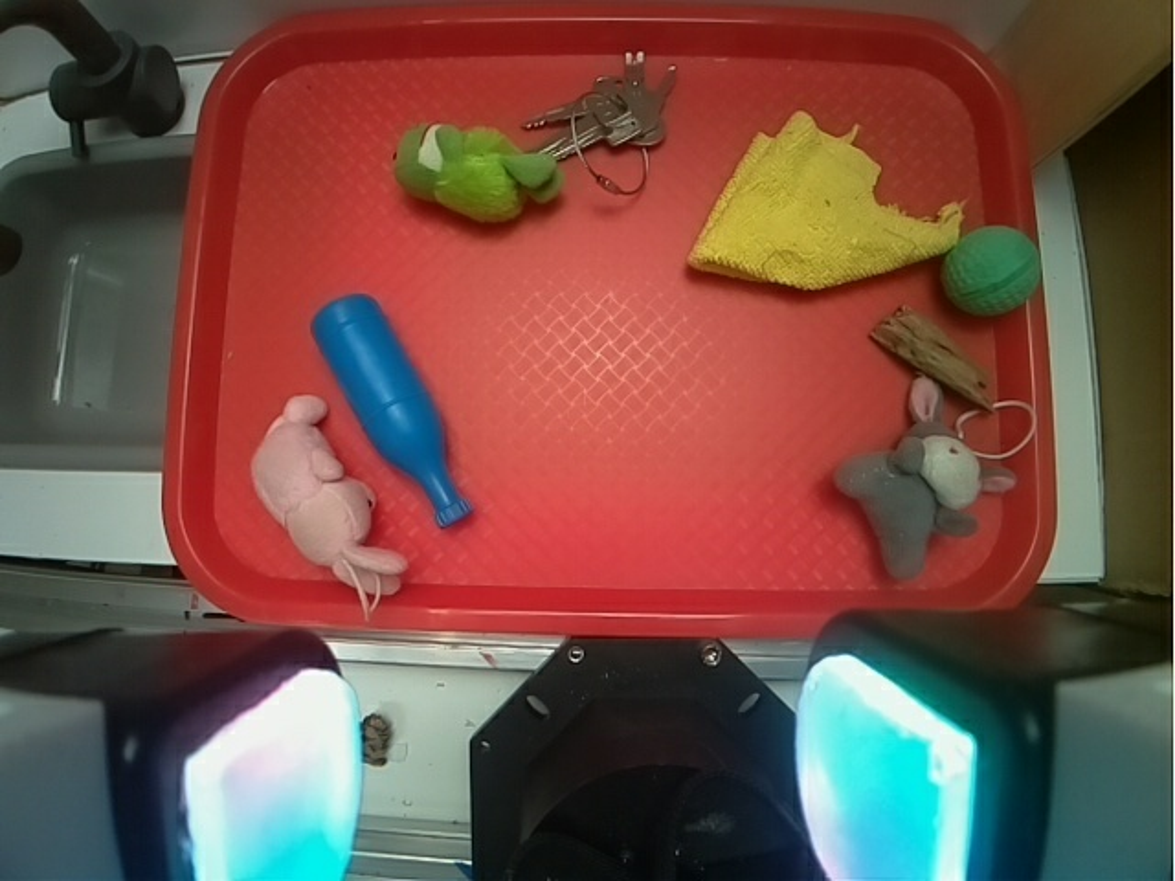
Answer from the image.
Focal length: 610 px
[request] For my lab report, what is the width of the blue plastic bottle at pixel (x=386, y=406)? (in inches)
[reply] 1.3 inches
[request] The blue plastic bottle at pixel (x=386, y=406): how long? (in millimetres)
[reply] 112 millimetres
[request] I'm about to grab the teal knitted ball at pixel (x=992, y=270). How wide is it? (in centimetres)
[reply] 4.2 centimetres
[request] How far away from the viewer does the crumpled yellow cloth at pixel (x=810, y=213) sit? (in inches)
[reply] 10.8 inches
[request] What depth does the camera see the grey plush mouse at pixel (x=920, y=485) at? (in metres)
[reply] 0.260 metres
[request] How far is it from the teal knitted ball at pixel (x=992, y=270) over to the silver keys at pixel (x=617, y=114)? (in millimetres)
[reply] 190 millimetres
